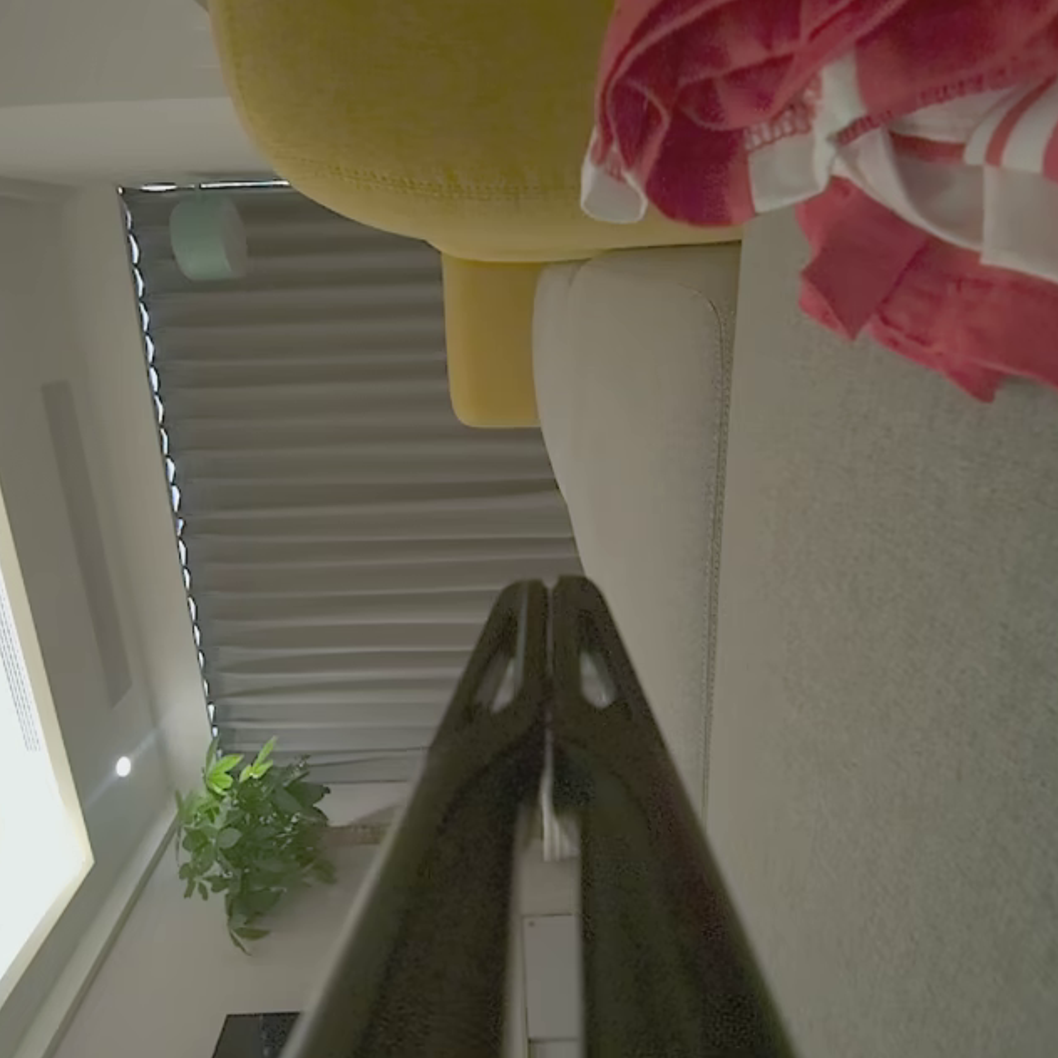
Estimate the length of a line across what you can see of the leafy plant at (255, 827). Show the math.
Real size ≈ 71.6 cm
Edge pixels: (184, 886), (311, 782)
Size in pixels = √((311 − 184)² + (886 − 782)²) = 164 px
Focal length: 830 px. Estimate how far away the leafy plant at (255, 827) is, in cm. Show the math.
Depth = focal length × real size / size in pixels = 830 × 71.6 / 164 = 362.4 cm
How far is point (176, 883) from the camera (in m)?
3.928
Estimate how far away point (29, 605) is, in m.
3.296
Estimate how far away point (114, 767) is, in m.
4.021
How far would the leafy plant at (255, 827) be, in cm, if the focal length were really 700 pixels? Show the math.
Depth = focal length × real size / size in pixels = 700 × 71.6 / 164 = 305.6 cm
